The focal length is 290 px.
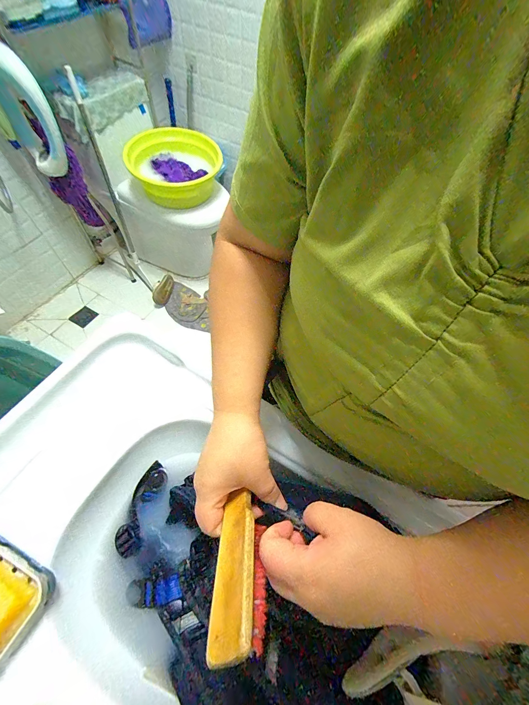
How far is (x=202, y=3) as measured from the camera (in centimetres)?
103.0

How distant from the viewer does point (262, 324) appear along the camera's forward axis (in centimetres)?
31.1

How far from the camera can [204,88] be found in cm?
124.1

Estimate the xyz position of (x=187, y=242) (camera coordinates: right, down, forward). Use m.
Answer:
(-0.355, -0.510, 1.328)

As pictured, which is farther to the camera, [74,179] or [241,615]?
[74,179]

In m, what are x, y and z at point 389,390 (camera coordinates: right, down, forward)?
(0.087, 0.027, 0.200)

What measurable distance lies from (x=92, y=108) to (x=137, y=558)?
136.9 centimetres

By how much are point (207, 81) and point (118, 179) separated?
557 millimetres

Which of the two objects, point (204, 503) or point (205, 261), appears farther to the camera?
point (205, 261)

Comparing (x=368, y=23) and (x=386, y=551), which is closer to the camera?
(x=368, y=23)

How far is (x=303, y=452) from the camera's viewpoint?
16.14 inches

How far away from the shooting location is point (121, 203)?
1.343m

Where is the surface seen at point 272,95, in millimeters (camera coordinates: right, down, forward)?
(5, -177, 198)

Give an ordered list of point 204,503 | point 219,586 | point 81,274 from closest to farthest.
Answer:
point 219,586 → point 204,503 → point 81,274

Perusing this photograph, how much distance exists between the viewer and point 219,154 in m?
1.213

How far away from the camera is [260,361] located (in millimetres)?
309

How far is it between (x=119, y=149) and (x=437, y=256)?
4.926ft

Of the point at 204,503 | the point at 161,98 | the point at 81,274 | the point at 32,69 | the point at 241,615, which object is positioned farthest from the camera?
the point at 81,274

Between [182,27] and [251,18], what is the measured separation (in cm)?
31.5

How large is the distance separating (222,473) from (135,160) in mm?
1316

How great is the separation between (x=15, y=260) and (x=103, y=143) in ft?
2.019

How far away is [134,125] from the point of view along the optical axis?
1198 mm

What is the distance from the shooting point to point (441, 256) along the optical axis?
0.510 ft
